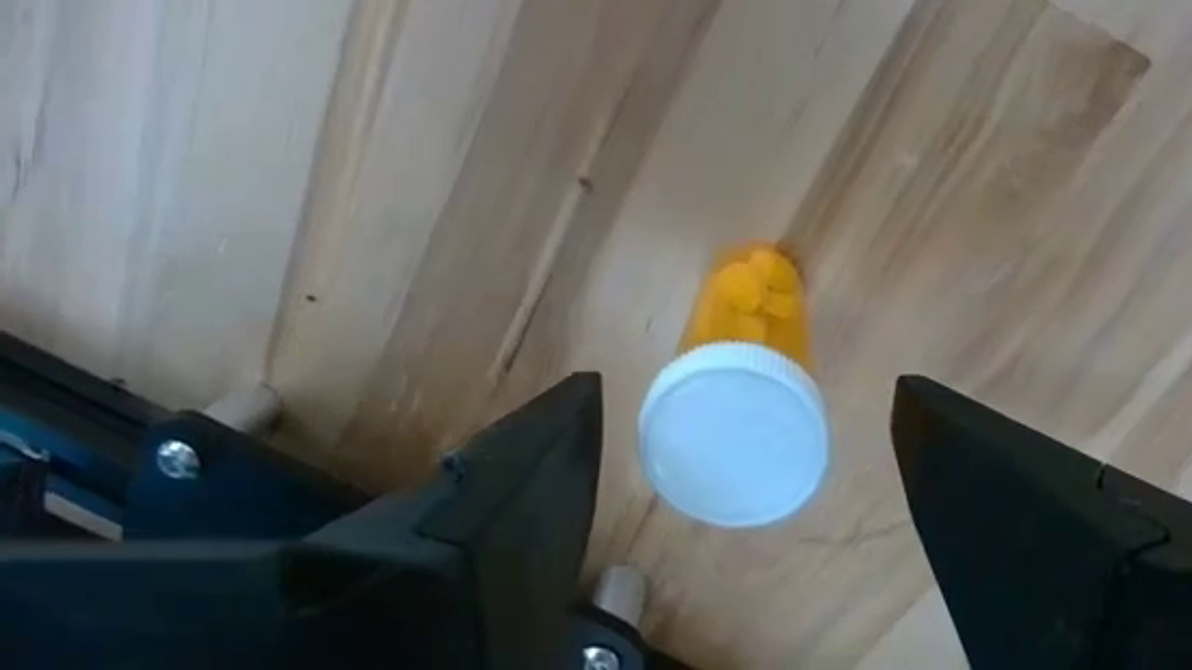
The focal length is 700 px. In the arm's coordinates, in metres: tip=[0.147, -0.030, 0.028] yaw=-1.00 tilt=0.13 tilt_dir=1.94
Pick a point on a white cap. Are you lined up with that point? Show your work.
White cap: pixel (732, 413)
Where the gripper would land: (761, 408)
Offset right in the picture ≈ -0.004 m
Offset up in the picture ≈ -0.001 m
Picture right, in the arm's axes = (cos(yaw), sin(yaw)) = (cos(-1.00), sin(-1.00)) = (0.540, -0.841)
Picture up, in the arm's axes = (-sin(yaw), cos(yaw)) = (0.841, 0.540)
Move = offset right * picture right + offset up * picture up = -0.004 * (0.540, -0.841) + (-0.001) * (0.841, 0.540) = (-0.003, 0.003) m
New position = tip + move = (0.147, -0.030) + (-0.003, 0.003) = (0.144, -0.027) m
Distance to move = sqrt((-0.003)^2 + 0.003^2) = 0.004 m
Lined up (within 0.02 m)? 0.004 < 0.02, so yes
